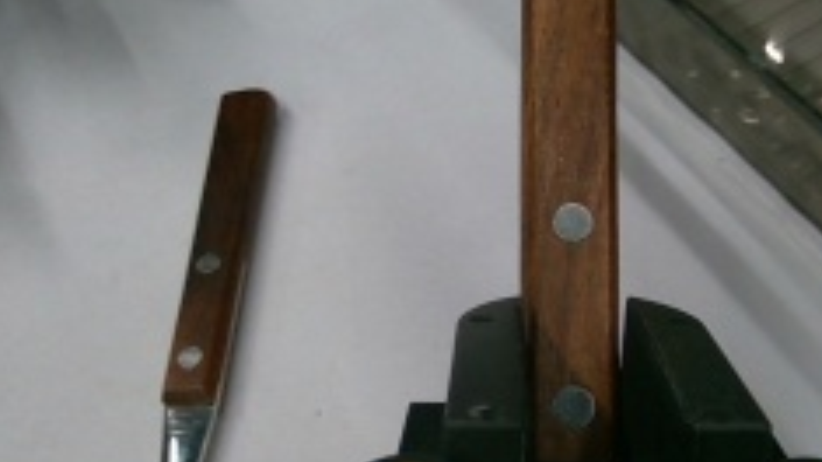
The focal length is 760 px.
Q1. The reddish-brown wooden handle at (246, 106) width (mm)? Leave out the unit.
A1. 15

